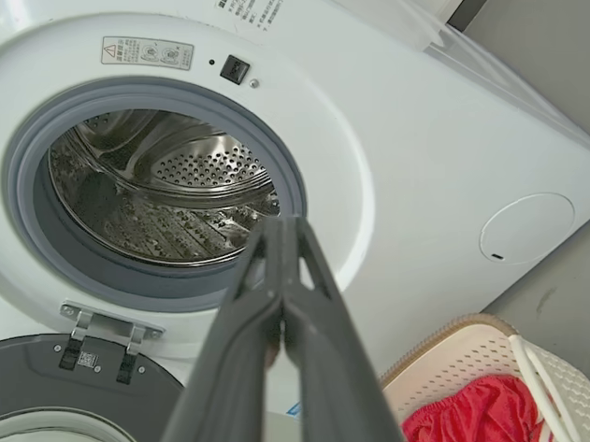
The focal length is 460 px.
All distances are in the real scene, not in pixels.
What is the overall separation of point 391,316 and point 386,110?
318 mm

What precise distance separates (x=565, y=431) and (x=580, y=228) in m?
0.29

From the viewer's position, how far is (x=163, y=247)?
885 millimetres

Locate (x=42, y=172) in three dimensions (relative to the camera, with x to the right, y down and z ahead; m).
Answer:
(-0.306, -0.059, 0.544)

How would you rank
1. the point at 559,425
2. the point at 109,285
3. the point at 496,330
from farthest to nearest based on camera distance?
the point at 109,285, the point at 496,330, the point at 559,425

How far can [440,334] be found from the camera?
55.0cm

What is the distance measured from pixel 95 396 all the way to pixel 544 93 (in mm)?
792

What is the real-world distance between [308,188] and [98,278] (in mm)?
309

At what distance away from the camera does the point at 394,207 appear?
527mm

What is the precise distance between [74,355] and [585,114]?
0.78m

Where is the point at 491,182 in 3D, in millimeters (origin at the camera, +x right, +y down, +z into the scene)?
(214, -43, 518)

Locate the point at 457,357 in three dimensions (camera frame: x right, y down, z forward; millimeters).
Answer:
(196, 165, 578)

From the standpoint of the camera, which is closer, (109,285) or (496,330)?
(496,330)

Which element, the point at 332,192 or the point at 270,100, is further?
the point at 332,192

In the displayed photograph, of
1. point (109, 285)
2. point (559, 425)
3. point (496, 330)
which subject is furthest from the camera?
point (109, 285)

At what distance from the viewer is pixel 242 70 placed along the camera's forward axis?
0.43m

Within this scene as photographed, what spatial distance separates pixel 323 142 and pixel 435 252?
8.20 inches

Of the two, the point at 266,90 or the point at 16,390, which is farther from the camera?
the point at 16,390

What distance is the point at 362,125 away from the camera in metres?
0.46

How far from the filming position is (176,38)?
40.6 centimetres

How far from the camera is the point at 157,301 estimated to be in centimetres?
63.8

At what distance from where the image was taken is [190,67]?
42.7 centimetres

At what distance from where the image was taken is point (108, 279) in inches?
24.39
